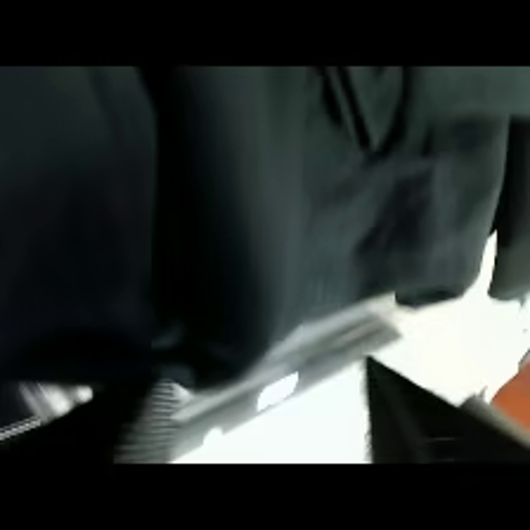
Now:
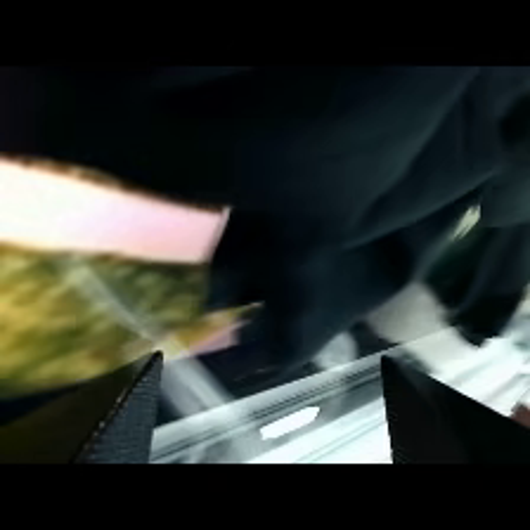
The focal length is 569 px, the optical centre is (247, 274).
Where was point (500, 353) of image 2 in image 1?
[469, 313]
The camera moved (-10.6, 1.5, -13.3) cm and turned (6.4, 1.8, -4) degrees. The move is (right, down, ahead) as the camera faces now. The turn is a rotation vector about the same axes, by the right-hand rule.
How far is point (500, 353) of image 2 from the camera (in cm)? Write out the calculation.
In image 1: (469, 313)
Lens distortion: small
With the camera's turn undone = (469, 313) rotated by (-6.4, -1.8, 4) degrees = (446, 392)
Parallax in x = 446 − 500 = -54 px
Pixels from centre = 446 − 247 = 199 px
Depth = (focal length × move right − pixels from centre × move ahead) ÷ parallax = (569 × (-10.6) − 199 × (-13.3)) ÷ (-54) = (-6031.4 − (-2646.7)) ÷ (-54) = -3384.7 ÷ (-54) = 62.7 cm
